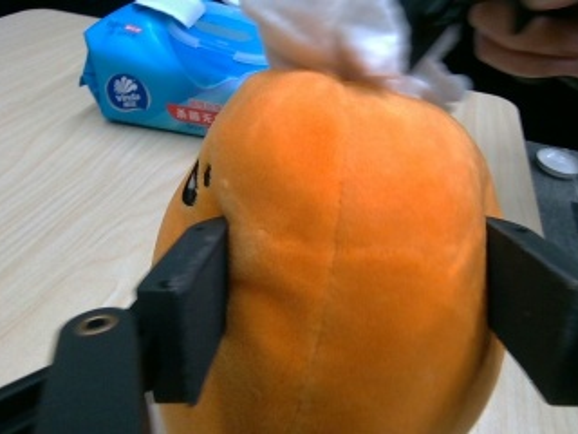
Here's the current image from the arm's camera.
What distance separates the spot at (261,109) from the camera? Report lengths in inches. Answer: 3.2 inches
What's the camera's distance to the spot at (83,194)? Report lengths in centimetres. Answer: 26.2 centimetres
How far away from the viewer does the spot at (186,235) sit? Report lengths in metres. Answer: 0.082 metres
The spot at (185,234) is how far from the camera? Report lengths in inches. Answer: 3.3 inches
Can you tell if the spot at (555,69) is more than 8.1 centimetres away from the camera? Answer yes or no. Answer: yes
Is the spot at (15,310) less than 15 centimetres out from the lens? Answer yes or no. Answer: no
